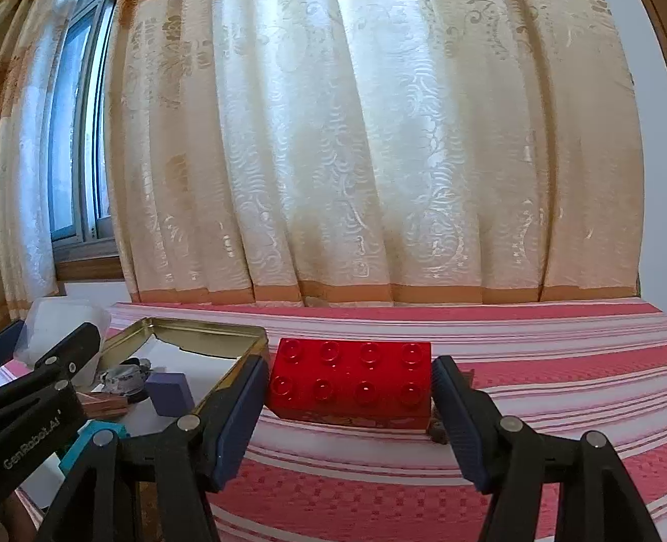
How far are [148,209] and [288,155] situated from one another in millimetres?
302

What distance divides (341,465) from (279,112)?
0.53 m

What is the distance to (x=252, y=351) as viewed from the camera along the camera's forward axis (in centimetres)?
28.6

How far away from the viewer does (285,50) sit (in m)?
0.46

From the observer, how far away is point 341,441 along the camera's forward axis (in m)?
0.23

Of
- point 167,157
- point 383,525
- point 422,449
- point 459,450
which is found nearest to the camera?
point 459,450

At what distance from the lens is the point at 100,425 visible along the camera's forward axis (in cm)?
17.9

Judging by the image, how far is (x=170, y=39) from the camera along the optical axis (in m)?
0.44

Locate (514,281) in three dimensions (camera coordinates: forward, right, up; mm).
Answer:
(465, 304, -17)

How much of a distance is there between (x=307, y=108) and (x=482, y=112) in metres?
0.28

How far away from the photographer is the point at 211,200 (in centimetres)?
51.1

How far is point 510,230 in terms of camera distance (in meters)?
0.45

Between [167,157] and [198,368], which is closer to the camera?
[198,368]

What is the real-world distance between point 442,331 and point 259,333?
0.788 feet

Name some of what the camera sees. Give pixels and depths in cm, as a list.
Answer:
- purple cube (169, 389): 23.7 cm
- red-and-white striped tablecloth (574, 413): 19.9 cm
- red studded brick (351, 381): 10.6 cm
- gold tin (222, 336): 34.9 cm

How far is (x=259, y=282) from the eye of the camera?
0.55 metres

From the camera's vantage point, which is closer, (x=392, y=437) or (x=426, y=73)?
(x=392, y=437)

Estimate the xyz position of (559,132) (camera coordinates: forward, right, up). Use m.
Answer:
(0.356, 0.347, 0.219)
